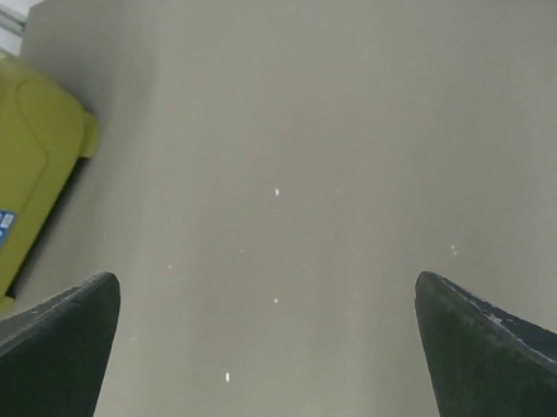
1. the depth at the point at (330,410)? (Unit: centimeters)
Close to 41.4 centimetres.
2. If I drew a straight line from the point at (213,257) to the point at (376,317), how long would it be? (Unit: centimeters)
About 19.1 centimetres, straight-line.
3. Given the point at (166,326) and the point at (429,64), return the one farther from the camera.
The point at (166,326) is deeper.
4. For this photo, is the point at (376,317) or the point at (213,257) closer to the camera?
The point at (376,317) is nearer.
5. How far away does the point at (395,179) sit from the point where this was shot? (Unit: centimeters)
42.9 centimetres, roughly.
